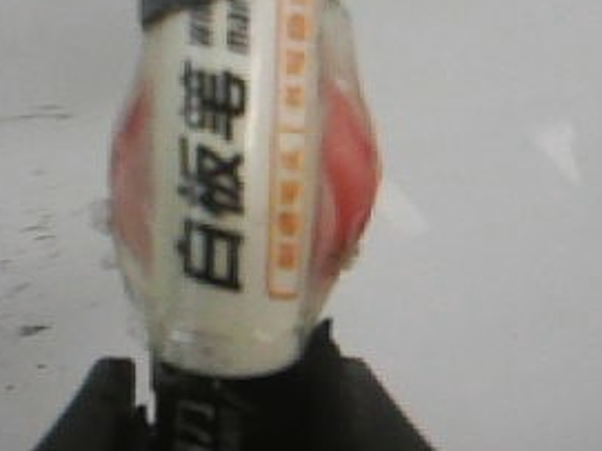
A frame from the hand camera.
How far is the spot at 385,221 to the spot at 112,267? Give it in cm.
6.9 cm.

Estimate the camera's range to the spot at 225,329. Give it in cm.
10.1 cm.

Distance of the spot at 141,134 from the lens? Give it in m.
0.097 m.

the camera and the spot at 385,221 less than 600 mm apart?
Yep.

